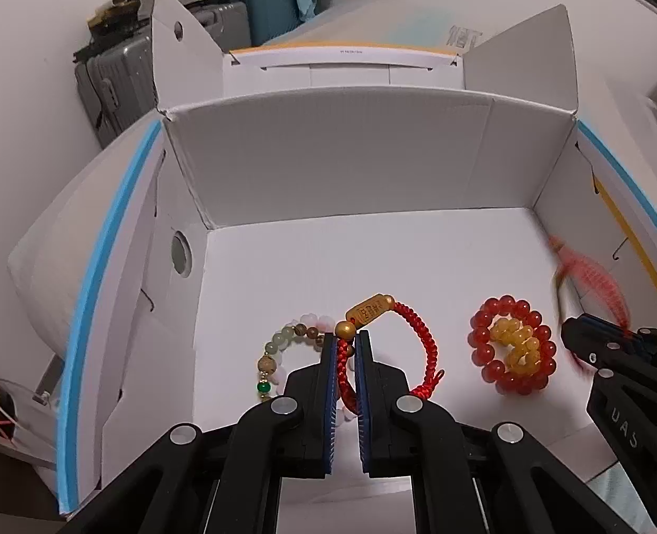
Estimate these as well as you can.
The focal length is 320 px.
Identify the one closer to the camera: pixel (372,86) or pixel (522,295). pixel (372,86)
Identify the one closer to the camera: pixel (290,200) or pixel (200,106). pixel (200,106)
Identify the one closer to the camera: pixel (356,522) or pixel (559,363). pixel (356,522)
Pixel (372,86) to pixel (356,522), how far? about 27.3 centimeters
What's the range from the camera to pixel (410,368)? about 20.4 centimeters
